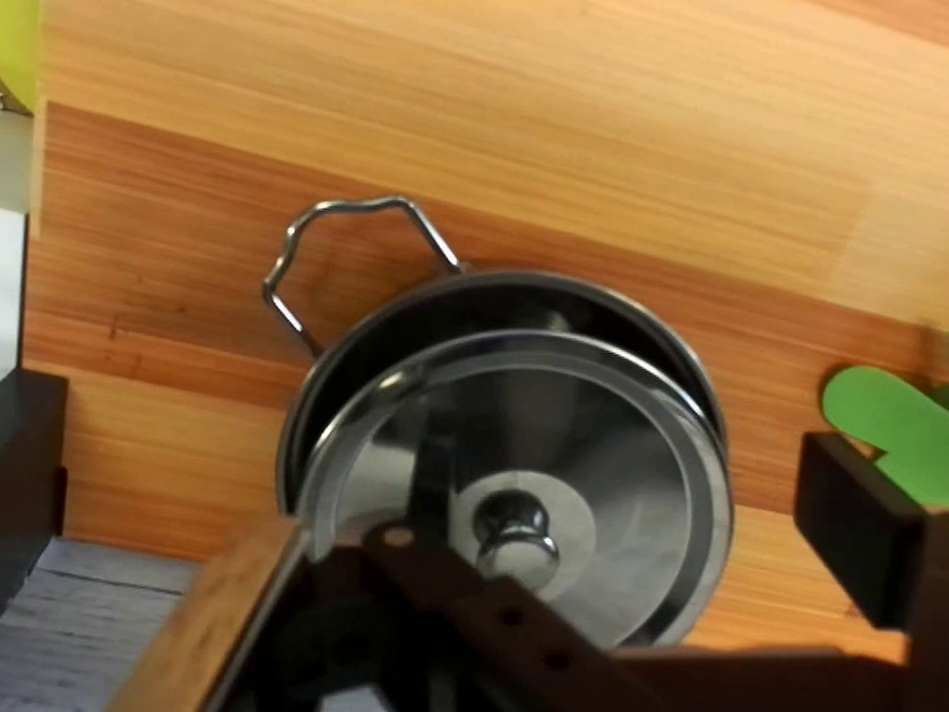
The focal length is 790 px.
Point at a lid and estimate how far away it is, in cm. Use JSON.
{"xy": [522, 437], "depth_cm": 15.9}
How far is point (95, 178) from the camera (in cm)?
16.7
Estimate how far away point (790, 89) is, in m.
0.17
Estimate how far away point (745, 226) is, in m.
0.18
